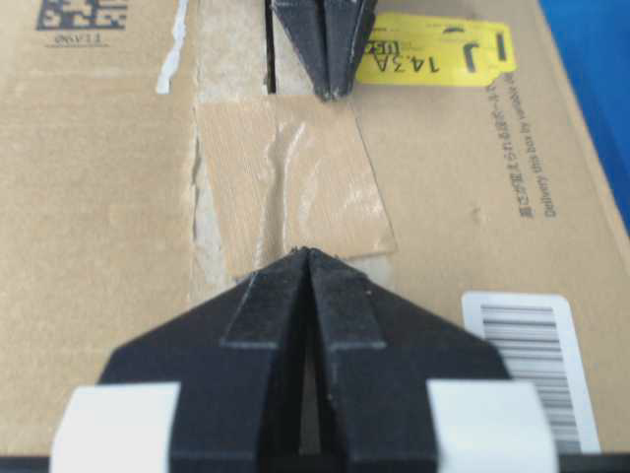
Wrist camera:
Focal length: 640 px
Q1. From the camera's point of view, is the spot at pixel (385, 134) or the spot at pixel (152, 291) farther away?
A1. spot at pixel (385, 134)

Q2. distance camera the spot at pixel (54, 109)
Use inches. No need to be exact. Number only.
A2. 8

Q3. Tell me the distance from the viewpoint to the spot at pixel (233, 193). Use inches. No need to be exact. Number only.
A3. 7

Q4. Taking depth into account, what's the distance between the spot at pixel (557, 59) and the spot at pixel (54, 109) (inches)? No need to be exact. Number only.
A4. 7

Q5. Please report the distance between the lens and the spot at pixel (318, 245). Use inches. No need to be exact. Number only.
A5. 7

Q6. What's the depth of the spot at pixel (528, 19) in this frame (inches)? No need to be exact. Number only.
A6. 9

